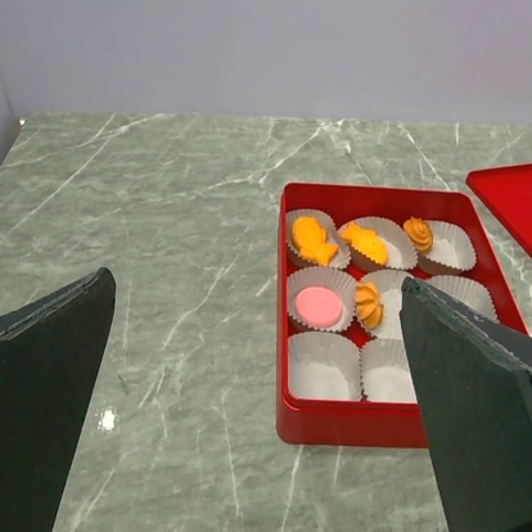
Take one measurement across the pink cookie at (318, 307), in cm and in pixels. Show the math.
Actual size ≈ 4.3 cm
Edges: (296, 307), (342, 307)
Size in pixels = 342 − 296 = 46 px
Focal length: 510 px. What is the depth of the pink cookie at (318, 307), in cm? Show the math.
Depth = focal length × actual size / size in pixels = 510 × 4.3 / 46 = 47.7 cm
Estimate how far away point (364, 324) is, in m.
0.45
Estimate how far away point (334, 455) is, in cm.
38.1
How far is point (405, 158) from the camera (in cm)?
68.2
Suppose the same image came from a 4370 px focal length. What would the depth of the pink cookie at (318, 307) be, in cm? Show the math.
Depth = focal length × actual size / size in pixels = 4370 × 4.3 / 46 = 408.5 cm
